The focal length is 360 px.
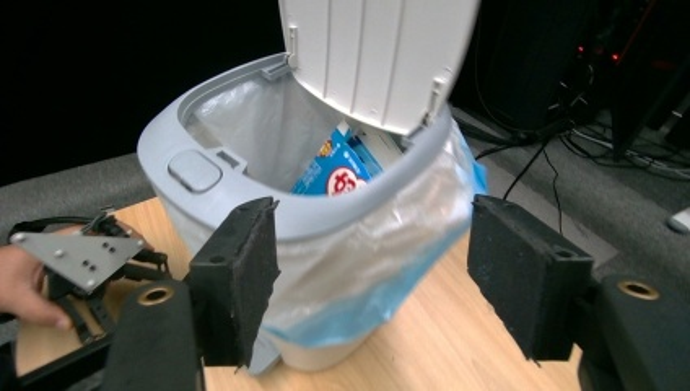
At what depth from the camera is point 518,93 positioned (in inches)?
63.15

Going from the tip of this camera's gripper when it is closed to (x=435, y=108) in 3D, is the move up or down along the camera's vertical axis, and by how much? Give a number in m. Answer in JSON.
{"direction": "up", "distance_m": 0.067}

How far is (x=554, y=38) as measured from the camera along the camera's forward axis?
1391 millimetres

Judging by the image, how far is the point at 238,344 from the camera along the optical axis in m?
0.07

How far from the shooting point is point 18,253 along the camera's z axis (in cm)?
33.1

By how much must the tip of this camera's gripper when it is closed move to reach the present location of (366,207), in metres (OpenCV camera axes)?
(0.004, 0.000, 0.083)

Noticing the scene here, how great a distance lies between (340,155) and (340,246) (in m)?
0.16

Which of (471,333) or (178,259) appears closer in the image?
(471,333)

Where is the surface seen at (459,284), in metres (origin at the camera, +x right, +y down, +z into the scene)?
(0.143, 0.110, 0.437)

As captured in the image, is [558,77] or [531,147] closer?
[558,77]

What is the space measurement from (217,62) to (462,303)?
1417mm

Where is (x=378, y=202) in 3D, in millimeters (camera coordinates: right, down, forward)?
(19, 4, 199)

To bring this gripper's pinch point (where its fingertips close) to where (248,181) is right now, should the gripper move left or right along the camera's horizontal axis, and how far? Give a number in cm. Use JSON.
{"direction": "left", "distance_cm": 6.3}

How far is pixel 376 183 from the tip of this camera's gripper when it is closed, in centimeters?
9.2

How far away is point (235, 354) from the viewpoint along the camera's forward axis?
0.233 feet

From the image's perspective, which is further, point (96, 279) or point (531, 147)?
point (531, 147)

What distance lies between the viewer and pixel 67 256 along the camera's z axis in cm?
29.8

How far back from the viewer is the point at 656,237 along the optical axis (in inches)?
52.77

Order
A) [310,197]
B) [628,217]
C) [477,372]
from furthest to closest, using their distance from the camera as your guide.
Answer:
[628,217]
[477,372]
[310,197]

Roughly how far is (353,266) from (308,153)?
0.21 metres

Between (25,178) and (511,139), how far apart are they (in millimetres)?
2130

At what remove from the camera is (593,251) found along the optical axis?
4.239 ft

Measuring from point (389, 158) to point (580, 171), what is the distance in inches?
64.78

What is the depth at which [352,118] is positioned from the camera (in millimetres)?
300

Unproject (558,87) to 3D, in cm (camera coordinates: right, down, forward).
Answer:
(96.8, -48.7, 158.4)

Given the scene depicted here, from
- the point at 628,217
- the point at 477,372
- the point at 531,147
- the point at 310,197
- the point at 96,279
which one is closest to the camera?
the point at 310,197

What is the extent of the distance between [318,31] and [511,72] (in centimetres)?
155.4
